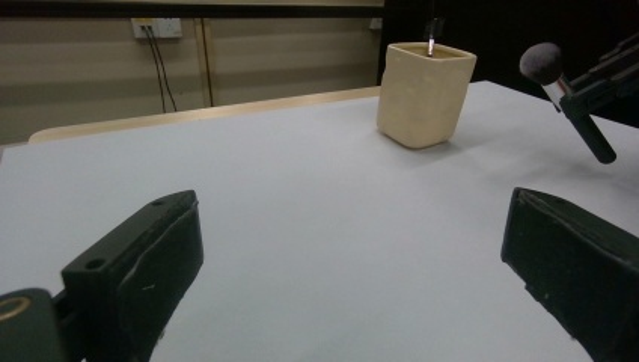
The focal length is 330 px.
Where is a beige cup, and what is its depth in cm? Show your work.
Location: (424, 82)
Edge pixels: (408, 147), (431, 58)
Span in the image = √((431 − 408)² + (147 − 58)²) = 92 px
Real span ≈ 10.3 cm
Distance = focal length × real span ÷ span in the image = 330 × 10.3 ÷ 92 = 36.9 cm
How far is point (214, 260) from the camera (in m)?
0.235
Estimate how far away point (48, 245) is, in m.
0.237
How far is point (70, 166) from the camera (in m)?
0.324
